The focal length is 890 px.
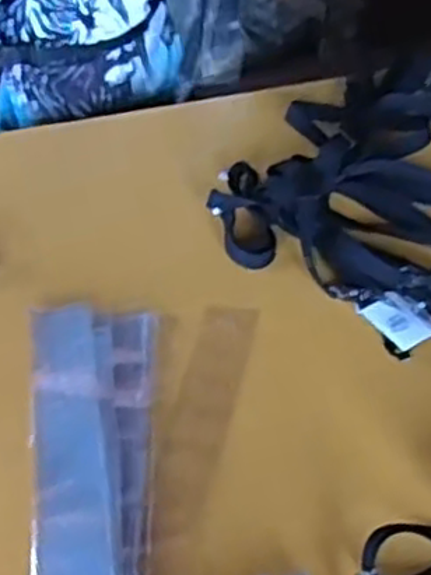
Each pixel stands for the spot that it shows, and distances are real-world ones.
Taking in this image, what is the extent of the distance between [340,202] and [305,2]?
162.5cm

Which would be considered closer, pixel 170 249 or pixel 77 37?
pixel 170 249

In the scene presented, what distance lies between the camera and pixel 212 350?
94.9 cm

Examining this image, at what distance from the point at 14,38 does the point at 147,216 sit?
1.225 feet

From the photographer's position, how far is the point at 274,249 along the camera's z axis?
3.412 ft

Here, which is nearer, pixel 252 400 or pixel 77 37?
pixel 252 400

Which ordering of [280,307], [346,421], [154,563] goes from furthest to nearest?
[280,307] > [346,421] > [154,563]

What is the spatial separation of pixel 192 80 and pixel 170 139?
0.148m

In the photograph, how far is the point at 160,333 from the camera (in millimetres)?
975

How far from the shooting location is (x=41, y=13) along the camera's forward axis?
1.248 m

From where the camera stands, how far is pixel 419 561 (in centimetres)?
74.0

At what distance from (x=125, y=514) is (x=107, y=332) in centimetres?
23.0

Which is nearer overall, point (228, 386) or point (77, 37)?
point (228, 386)

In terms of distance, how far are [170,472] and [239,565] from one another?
117 millimetres

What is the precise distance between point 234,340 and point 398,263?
199 millimetres

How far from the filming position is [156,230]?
3.580 feet

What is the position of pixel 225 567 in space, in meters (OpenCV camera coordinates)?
(0.009, 0.242, 0.770)

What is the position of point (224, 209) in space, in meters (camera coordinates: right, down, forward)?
(0.011, -0.095, 1.085)

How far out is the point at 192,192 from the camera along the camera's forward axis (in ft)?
3.729

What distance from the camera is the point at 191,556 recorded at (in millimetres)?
779

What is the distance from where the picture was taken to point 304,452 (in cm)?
83.8

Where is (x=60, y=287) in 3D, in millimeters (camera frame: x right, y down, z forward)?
(-177, 0, 1023)

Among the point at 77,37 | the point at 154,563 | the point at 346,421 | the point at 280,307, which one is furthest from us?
the point at 77,37
